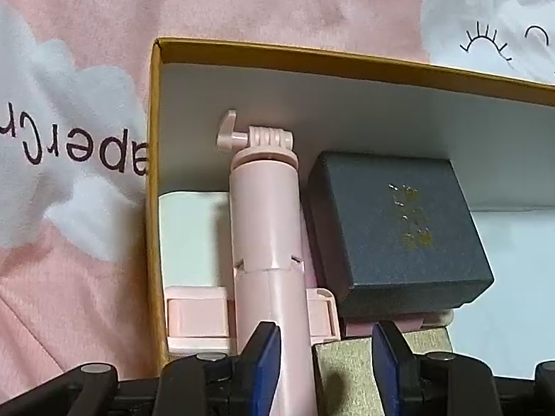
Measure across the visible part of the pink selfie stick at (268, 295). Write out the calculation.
Physical size ≈ 2.8 cm
Edges: (235, 298), (310, 292)
Size in pixels = √((310 − 235)² + (298 − 292)²) = 75 px
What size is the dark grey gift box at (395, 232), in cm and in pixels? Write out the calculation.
Physical size ≈ 8.1 cm
Edges: (373, 154), (418, 315)
Size in pixels = √((418 − 373)² + (315 − 154)²) = 167 px
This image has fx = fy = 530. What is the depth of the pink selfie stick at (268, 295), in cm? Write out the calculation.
Distance from the camera = focal length × physical size ÷ size in pixels = 530 × 2.8 ÷ 75 = 19.8 cm
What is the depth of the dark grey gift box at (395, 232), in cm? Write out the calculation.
Distance from the camera = focal length × physical size ÷ size in pixels = 530 × 8.1 ÷ 167 = 25.7 cm
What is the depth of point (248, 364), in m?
0.113
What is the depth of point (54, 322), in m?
0.205
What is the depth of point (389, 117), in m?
0.237
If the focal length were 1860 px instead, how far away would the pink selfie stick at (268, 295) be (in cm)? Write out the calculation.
Distance from the camera = focal length × physical size ÷ size in pixels = 1860 × 2.8 ÷ 75 = 69.4 cm
